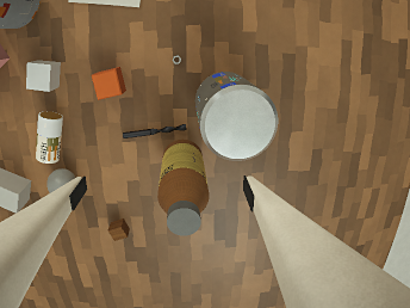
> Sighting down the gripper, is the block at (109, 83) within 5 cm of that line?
no
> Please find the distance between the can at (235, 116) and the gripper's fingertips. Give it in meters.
roughly 0.164 m
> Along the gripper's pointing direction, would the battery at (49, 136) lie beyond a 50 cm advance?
no
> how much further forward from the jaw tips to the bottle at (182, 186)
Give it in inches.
roughly 5.8 in
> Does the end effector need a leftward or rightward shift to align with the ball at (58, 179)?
left
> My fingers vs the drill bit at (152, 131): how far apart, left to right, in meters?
left 0.034 m
